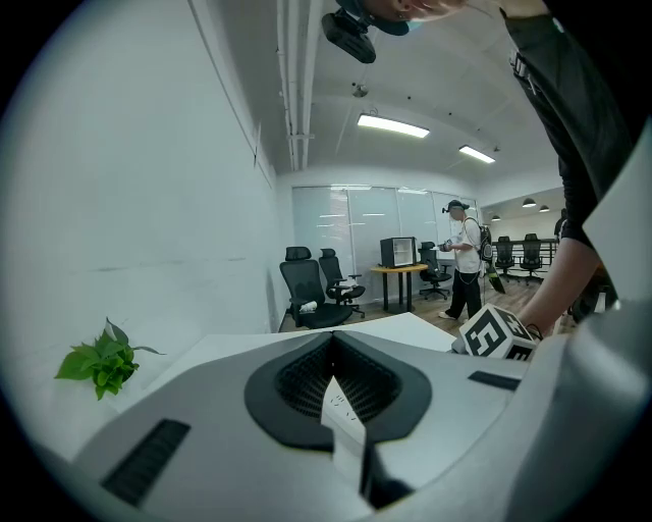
Range to point x=319, y=135? Answer in feet. Format: JSON
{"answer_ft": 8}
Estimate the distance from the camera to point x=378, y=202. Answer in feet. Format: JSON
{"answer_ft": 10}
Find the depth of the person at pixel x=468, y=257. Answer in feet. Format: JSON
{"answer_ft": 5}
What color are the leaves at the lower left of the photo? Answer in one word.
Green
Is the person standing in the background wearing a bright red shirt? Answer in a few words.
No, the shirt is white
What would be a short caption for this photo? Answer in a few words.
Fisheye gripper view of an office
How far off is point x=457, y=226 from whoever took this picture? Answer in feet. Format: JSON
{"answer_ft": 11}
